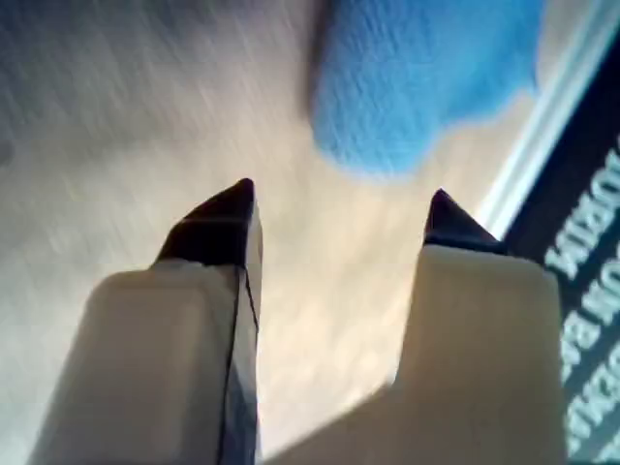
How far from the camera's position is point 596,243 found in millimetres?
409

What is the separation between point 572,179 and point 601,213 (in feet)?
0.12

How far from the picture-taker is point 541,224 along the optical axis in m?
0.43

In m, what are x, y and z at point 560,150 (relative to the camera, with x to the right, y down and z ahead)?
(0.200, -0.083, 0.404)

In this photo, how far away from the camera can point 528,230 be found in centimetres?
43.6

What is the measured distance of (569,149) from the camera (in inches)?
15.78

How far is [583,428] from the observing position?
17.93 inches

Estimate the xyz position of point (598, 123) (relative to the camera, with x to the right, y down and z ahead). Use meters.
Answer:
(0.221, -0.101, 0.384)

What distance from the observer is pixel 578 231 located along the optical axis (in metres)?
0.41

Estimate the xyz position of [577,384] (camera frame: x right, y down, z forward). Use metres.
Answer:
(0.238, 0.120, 0.447)

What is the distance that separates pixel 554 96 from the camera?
33.2 centimetres

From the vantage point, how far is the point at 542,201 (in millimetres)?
423

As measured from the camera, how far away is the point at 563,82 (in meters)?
0.33
